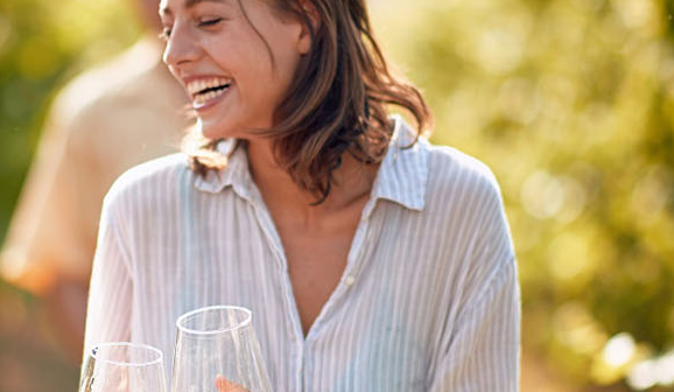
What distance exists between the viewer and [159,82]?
4.64m

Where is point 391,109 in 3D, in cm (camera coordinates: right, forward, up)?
(10, 280, 16)

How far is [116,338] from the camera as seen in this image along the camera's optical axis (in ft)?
8.44

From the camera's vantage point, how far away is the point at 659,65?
290 inches

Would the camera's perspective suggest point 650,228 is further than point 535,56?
No

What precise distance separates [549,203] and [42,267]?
436 cm

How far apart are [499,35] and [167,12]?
353 inches

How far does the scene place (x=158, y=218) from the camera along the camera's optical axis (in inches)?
102

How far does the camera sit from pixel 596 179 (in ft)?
28.0

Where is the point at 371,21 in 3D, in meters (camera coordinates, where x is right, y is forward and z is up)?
(0.06, 2.73, 0.32)

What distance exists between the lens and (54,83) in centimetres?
1088

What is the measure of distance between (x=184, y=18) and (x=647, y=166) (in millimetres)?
5663

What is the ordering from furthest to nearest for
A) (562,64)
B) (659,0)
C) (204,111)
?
(562,64), (659,0), (204,111)

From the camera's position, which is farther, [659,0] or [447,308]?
[659,0]

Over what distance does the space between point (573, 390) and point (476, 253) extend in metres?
8.19

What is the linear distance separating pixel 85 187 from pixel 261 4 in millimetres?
2443

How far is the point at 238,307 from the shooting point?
2282mm

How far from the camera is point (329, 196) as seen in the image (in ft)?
8.58

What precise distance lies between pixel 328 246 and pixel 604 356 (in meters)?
1.94

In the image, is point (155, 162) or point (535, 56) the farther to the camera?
point (535, 56)

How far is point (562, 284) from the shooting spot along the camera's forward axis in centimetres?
884

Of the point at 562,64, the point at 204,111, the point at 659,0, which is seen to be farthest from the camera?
the point at 562,64

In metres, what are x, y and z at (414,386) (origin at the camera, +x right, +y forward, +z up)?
(0.13, 2.53, -0.33)
